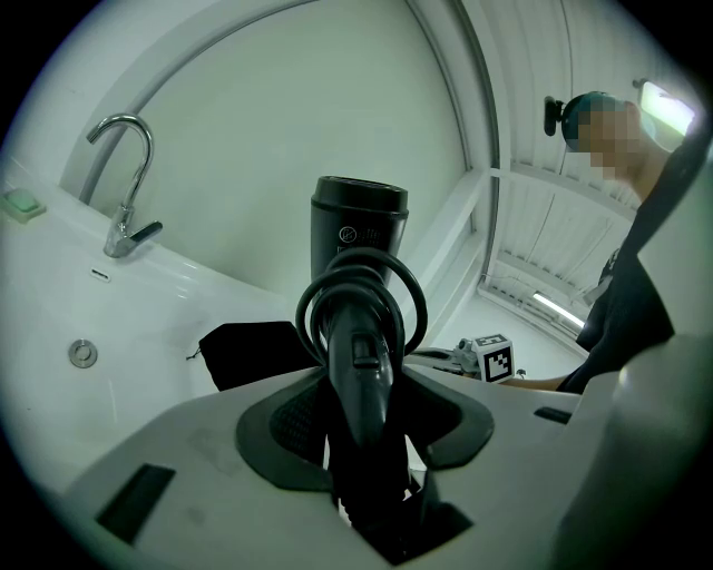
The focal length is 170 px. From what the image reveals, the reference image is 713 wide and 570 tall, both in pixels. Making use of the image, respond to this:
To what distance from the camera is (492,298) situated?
3.097m

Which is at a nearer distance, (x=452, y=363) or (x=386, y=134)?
(x=452, y=363)

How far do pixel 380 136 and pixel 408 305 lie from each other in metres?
1.059

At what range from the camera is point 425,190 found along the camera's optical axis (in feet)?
3.245

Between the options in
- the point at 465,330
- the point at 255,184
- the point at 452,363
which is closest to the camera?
the point at 452,363

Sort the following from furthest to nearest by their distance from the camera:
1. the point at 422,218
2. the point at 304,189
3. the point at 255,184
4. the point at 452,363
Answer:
the point at 422,218
the point at 304,189
the point at 255,184
the point at 452,363

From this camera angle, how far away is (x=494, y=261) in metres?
2.350

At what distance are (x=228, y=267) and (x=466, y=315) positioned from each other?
403.6cm

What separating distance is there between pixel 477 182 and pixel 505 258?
1.792 m

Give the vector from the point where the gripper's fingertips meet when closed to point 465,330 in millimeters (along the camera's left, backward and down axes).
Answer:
(-2302, -3091, 926)

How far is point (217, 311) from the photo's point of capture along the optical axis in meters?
0.348

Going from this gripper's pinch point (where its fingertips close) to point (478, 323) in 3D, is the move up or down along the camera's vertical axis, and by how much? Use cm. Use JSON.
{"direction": "down", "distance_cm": 78.5}

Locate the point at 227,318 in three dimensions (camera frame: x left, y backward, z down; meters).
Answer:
(0.332, -0.364, 0.088)

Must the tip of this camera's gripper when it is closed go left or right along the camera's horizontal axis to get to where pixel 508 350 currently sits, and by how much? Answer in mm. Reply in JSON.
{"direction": "right", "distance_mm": 233}

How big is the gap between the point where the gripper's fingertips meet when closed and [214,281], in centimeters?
47.7

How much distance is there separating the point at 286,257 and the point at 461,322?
378.4cm

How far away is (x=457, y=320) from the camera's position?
332.5 cm

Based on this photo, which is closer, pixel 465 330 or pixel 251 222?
pixel 251 222

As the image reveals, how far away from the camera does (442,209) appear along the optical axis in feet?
3.983

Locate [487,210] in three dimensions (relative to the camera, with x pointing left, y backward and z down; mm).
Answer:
(-1485, -1557, -847)

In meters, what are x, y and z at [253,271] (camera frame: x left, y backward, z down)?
(0.382, -0.559, -0.050)

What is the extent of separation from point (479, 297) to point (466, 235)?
84.60 inches

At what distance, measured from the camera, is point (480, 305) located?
10.614ft

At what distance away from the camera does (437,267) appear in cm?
125.5

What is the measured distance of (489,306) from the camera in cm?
314.2

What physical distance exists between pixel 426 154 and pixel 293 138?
0.808 metres

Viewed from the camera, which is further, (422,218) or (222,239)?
(422,218)
